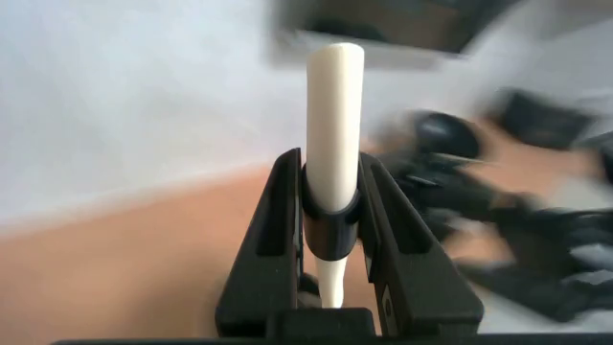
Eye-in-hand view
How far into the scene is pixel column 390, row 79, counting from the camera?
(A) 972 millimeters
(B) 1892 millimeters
(A) 972 millimeters
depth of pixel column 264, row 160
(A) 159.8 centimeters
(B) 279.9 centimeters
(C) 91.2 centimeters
(C) 91.2 centimeters
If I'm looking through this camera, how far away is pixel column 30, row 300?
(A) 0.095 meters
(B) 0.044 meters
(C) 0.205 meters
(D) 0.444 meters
(D) 0.444 meters
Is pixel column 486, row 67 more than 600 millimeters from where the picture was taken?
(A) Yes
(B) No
(A) Yes
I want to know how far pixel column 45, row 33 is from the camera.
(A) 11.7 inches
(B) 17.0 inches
(B) 17.0 inches
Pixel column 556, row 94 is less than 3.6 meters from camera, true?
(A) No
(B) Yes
(B) Yes
